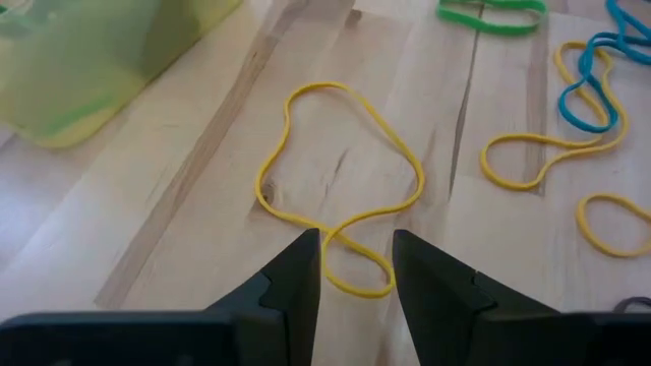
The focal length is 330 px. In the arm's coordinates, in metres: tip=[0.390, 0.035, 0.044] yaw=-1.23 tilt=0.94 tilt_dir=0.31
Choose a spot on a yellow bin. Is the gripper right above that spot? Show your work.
Yellow bin: at (86, 49)
Where the gripper would land: (349, 277)
Gap right in the image ≈ -0.123 m
Gap up in the image ≈ 0.092 m
Image right, in the arm's axes = (cos(yaw), sin(yaw)) = (cos(-1.23), sin(-1.23)) = (0.334, -0.942)
Image up, in the arm's axes = (-sin(yaw), cos(yaw)) = (0.942, 0.334)
Move = gap right * image right + gap up * image up = -0.123 * (0.334, -0.942) + 0.092 * (0.942, 0.334) = (0.046, 0.147) m
New position = tip + move = (0.390, 0.035) + (0.046, 0.147) = (0.436, 0.182) m
Distance to move = sqrt(0.046^2 + 0.147^2) = 0.154 m
Lined up (within 0.02 m)? 0.154 >= 0.02, so no
